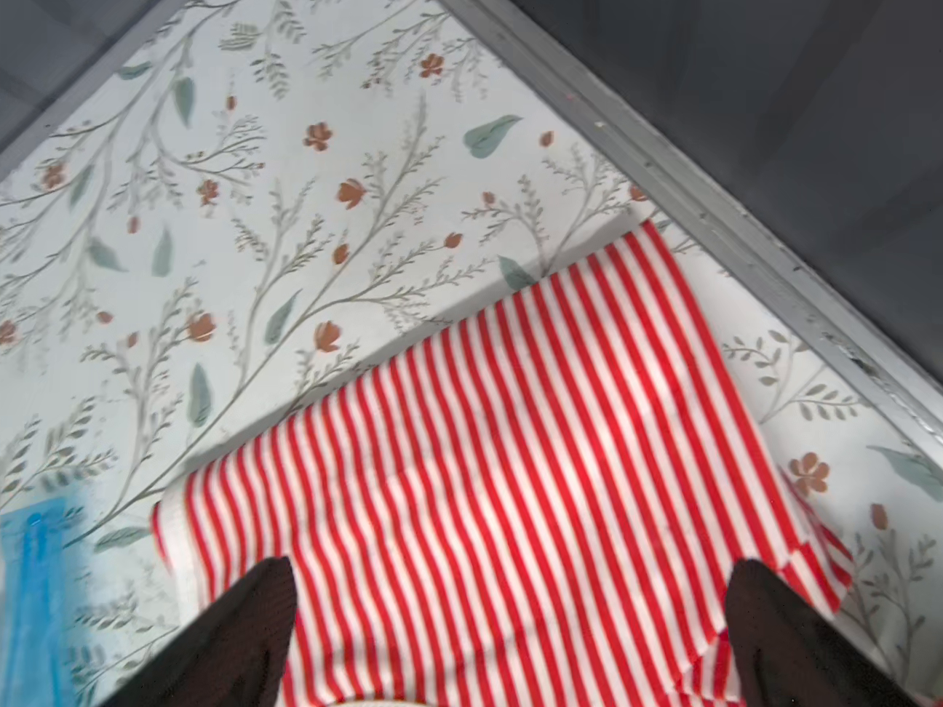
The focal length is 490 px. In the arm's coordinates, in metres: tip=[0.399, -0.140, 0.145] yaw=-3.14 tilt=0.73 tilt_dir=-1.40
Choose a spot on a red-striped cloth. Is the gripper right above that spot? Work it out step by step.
Red-striped cloth: pixel (514, 506)
Spot straight below the gripper: (559, 509)
Error right in the picture ≈ -0.020 m
Error up in the picture ≈ 0.001 m
Picture right, in the arm's axes = (cos(yaw), sin(yaw)) = (cos(-3.14), sin(-3.14)) = (-1.000, -0.002)
Picture up, in the arm's axes = (-sin(yaw), cos(yaw)) = (0.002, -1.000)
Move = error right * picture right + error up * picture up = -0.020 * (-1.000, -0.002) + 0.001 * (0.002, -1.000) = (0.020, -0.001) m
New position = tip + move = (0.399, -0.140) + (0.020, -0.001) = (0.419, -0.141) m
Distance to move = sqrt(0.020^2 + (-0.001)^2) = 0.02002 m
Lined up (within 0.02 m)? 0.02002 >= 0.02, so no
